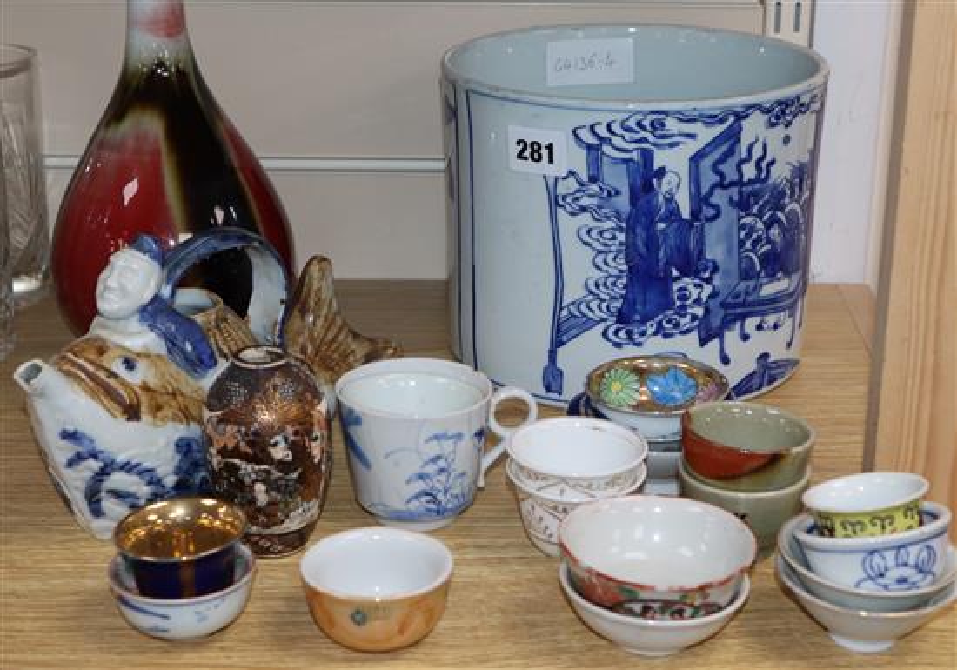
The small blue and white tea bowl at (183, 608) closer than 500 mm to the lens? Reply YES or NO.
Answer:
NO
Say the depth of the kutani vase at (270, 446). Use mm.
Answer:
1054 mm
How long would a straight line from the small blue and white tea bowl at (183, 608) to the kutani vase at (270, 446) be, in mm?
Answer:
88 mm
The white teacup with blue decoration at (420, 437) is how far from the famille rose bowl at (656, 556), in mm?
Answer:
122 mm
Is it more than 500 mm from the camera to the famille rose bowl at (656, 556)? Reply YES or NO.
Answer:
YES
